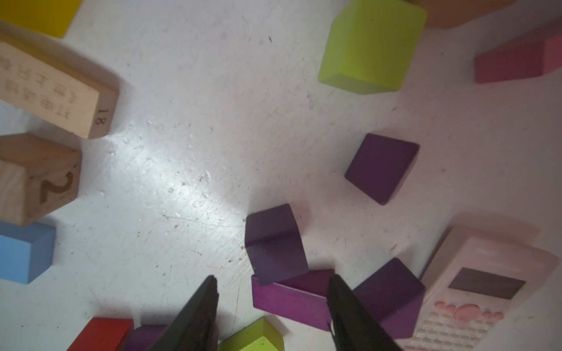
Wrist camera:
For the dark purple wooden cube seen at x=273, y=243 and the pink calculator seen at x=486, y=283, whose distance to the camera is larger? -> That would be the pink calculator.
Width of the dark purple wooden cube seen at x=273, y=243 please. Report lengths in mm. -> It measures about 30 mm.
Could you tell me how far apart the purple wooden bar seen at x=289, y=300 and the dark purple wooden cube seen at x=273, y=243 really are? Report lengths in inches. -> Just about 2.4 in.
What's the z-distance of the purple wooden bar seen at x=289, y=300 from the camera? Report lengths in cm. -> Looks like 14.1 cm.
